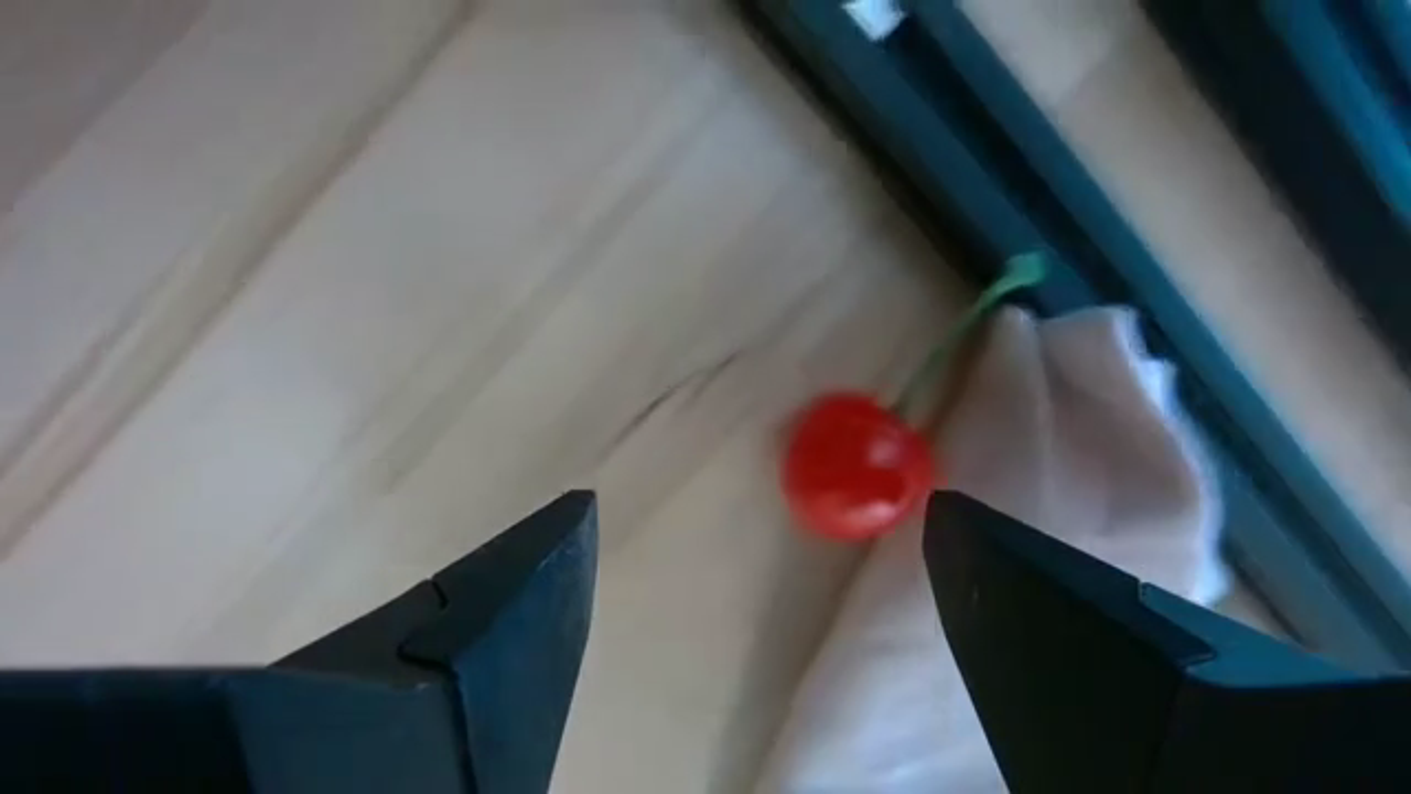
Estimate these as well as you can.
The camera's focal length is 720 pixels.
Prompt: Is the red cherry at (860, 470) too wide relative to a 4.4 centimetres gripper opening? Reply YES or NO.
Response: NO.

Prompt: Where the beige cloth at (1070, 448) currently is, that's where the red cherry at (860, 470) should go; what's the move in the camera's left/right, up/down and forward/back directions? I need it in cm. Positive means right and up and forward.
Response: [+3.0, +0.5, -1.4]

